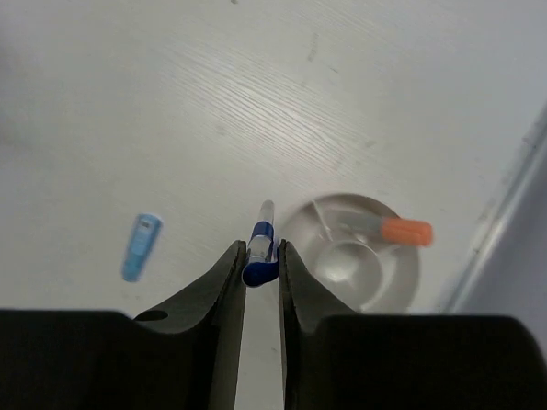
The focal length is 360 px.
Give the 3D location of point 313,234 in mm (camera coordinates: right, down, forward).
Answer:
(46, 34, 411)

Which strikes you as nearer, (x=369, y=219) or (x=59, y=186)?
(x=369, y=219)

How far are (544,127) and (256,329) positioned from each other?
43.3cm

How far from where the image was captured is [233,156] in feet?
1.43

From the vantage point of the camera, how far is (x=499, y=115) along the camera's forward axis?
0.43 metres

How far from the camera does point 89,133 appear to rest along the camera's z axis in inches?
17.29

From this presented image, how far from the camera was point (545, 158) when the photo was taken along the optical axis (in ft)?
1.43

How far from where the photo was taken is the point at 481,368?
3.1 cm

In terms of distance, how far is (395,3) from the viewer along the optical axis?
42.4 cm

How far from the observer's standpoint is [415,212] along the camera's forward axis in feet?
1.43

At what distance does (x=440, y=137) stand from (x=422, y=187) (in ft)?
0.21

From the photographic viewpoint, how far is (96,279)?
44.7 centimetres

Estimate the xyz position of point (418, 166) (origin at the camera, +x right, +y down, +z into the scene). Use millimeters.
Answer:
(176, -46, 432)

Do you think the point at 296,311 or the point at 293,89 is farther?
the point at 293,89

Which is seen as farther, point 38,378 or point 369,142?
point 369,142

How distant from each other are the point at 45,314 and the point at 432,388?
3.6 cm

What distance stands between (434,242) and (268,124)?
0.25 m

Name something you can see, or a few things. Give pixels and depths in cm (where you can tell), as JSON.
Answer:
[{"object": "bowl", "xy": [398, 281], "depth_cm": 38.9}, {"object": "pen", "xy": [262, 224]}]
